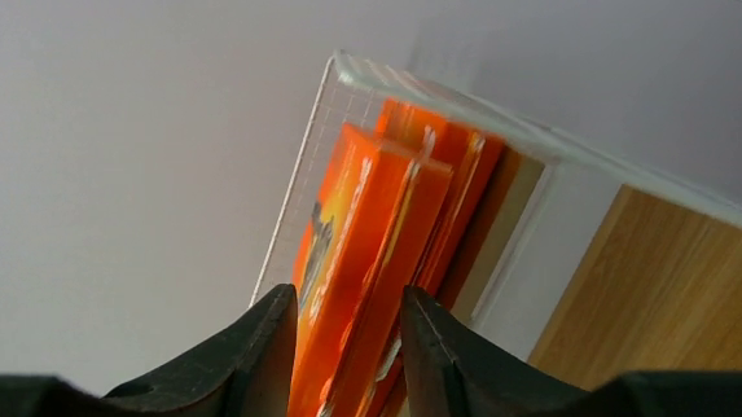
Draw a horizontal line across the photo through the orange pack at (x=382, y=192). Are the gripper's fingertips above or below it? The gripper's fingertips appear below the orange pack at (x=382, y=192) in the photo.
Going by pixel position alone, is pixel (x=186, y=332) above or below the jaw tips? In the image, pixel (x=186, y=332) is below the jaw tips.
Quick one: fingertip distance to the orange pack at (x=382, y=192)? Close to 3.1 cm.
